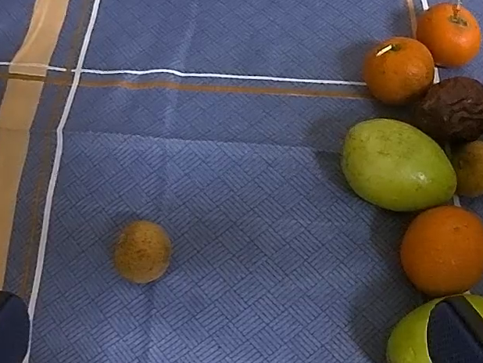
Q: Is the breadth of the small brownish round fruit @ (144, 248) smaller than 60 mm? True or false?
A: true
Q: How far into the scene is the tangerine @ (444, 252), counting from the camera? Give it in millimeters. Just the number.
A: 171
